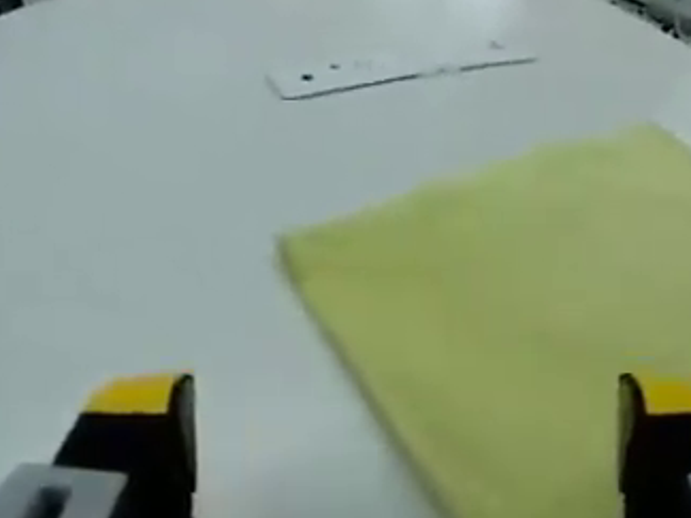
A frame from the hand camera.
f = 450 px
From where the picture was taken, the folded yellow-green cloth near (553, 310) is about twenty-two centimetres away.
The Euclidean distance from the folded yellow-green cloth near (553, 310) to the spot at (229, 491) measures eighteen centimetres.
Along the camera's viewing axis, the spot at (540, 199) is twenty-eight centimetres out.
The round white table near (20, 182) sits twenty-eight centimetres from the camera.
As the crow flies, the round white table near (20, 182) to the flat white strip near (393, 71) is thirty-five centimetres.
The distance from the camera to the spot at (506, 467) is seventeen centimetres.
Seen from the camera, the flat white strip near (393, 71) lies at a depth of forty centimetres.
